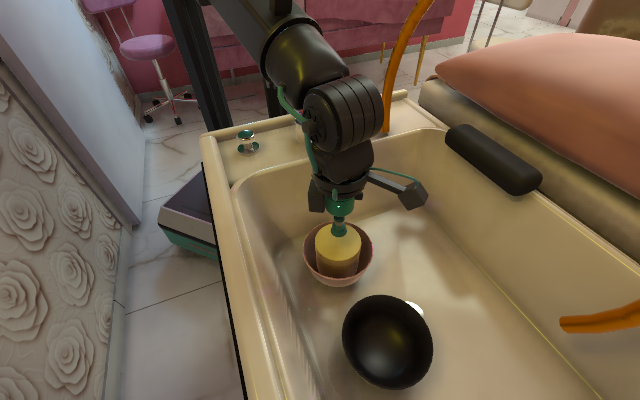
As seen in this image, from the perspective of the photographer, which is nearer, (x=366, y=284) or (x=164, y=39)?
(x=366, y=284)

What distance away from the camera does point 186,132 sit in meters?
1.99

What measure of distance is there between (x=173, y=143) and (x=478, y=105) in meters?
1.88

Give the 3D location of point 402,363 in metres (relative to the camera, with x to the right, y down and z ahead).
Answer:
(0.114, 0.225, 0.389)

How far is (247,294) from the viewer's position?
298 millimetres

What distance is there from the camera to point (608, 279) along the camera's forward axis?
0.33 meters

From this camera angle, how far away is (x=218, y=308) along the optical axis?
109.7 cm

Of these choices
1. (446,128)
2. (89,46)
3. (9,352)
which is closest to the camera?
(446,128)

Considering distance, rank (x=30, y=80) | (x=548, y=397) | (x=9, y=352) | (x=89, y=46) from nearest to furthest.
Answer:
(x=548, y=397)
(x=9, y=352)
(x=30, y=80)
(x=89, y=46)

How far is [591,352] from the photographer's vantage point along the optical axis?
1.185ft

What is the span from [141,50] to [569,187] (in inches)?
85.21

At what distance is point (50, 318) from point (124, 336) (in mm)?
344

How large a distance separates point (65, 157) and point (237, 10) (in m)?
1.09

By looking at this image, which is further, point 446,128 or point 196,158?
point 196,158

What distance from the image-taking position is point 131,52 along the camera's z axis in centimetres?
173.5

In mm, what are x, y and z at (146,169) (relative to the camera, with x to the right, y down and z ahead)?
(-1049, -184, 1709)

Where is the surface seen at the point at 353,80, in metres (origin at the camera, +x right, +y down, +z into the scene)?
(0.032, -0.114, 0.270)

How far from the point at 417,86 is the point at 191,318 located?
2.35 m

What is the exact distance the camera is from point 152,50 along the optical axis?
1.75 meters

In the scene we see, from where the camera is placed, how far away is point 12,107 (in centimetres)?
84.4

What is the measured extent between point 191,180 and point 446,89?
106.8cm

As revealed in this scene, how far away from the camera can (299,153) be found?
0.50m

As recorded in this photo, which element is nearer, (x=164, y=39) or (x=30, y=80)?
(x=30, y=80)
